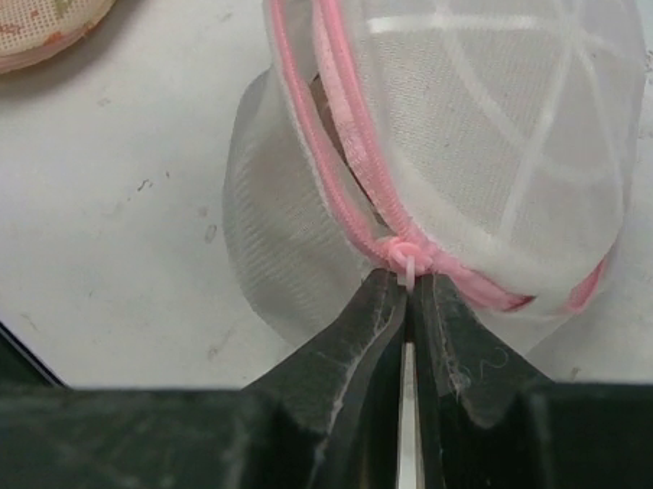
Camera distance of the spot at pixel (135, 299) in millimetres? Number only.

371

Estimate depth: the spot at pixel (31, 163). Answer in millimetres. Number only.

438

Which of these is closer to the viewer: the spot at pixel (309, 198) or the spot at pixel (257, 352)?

spot at pixel (309, 198)

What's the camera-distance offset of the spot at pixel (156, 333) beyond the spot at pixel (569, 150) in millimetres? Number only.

183

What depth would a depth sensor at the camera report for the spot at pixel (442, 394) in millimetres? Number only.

84

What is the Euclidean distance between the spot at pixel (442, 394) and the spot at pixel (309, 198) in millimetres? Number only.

98

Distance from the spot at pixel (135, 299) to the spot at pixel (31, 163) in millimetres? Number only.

137

